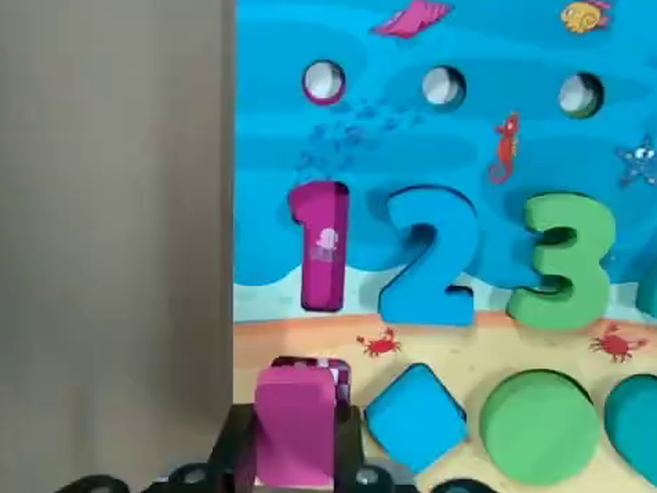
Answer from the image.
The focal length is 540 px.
Edge to edge, the green circle @ 540,428 spans 4 cm.
Edge to edge, the blue diamond @ 418,420 spans 3 cm.
distance from the green circle @ 540,428 to the blue diamond @ 418,420 is roughly 4 cm
The depth of the green circle @ 540,428 is 17 cm.
